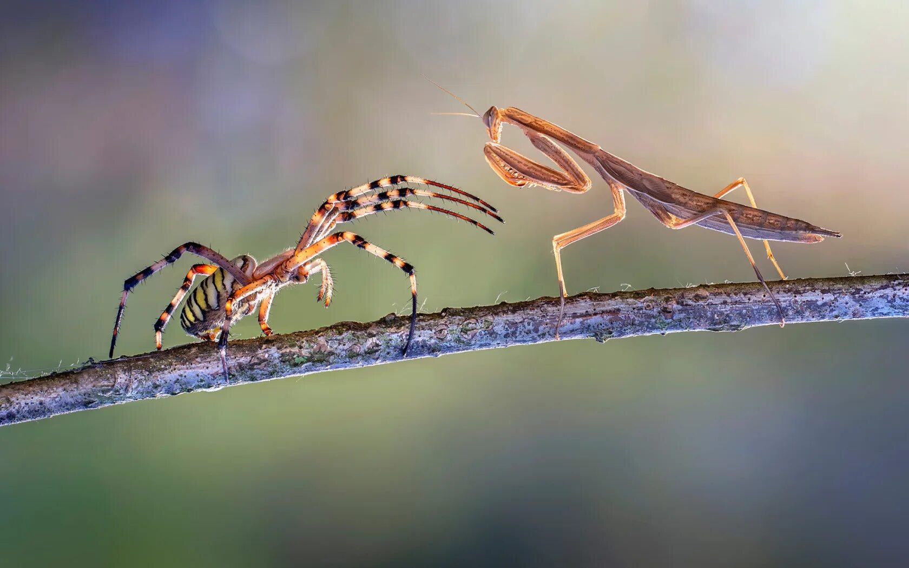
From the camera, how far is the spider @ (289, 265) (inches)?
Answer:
Roughly 2.6 inches.
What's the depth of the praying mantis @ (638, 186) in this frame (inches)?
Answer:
2.7 inches from the camera.
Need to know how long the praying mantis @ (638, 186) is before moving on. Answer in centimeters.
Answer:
4.5 centimeters end to end.
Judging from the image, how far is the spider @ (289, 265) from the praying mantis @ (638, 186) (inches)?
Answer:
Roughly 1.5 inches.
